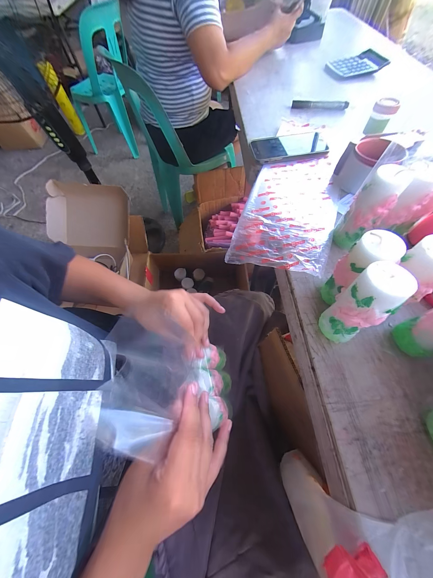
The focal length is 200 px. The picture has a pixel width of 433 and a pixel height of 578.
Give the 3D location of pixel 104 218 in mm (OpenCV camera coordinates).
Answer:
(-445, -282, 803)

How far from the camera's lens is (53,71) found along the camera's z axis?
144.8 cm

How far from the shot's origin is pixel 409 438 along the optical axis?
0.202 metres

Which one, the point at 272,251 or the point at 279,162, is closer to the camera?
the point at 272,251

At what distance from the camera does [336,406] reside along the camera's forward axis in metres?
0.219

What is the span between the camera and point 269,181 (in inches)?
15.64

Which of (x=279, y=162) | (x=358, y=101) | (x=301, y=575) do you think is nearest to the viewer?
(x=301, y=575)

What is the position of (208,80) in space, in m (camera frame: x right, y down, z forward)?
(-0.024, -0.642, 0.622)

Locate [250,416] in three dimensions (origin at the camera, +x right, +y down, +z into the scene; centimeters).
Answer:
(7.0, 26.2, 41.5)

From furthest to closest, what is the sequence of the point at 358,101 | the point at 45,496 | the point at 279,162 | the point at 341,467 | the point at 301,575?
the point at 358,101, the point at 279,162, the point at 301,575, the point at 341,467, the point at 45,496

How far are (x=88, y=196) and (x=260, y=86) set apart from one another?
0.708 meters

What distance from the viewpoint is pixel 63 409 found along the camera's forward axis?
7.67 inches

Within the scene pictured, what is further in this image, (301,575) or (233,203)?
(233,203)

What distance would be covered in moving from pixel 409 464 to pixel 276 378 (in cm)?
23.2

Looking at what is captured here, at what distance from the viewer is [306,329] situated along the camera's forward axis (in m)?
0.262

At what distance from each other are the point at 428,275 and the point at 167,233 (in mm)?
1240

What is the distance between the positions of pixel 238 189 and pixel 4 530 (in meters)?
1.113

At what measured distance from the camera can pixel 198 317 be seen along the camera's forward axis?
0.271m

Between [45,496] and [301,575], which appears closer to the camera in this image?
[45,496]

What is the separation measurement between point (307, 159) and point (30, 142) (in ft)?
7.995

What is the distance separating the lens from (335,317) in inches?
8.71

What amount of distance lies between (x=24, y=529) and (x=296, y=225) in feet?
1.422

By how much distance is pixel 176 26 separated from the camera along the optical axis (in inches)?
21.56
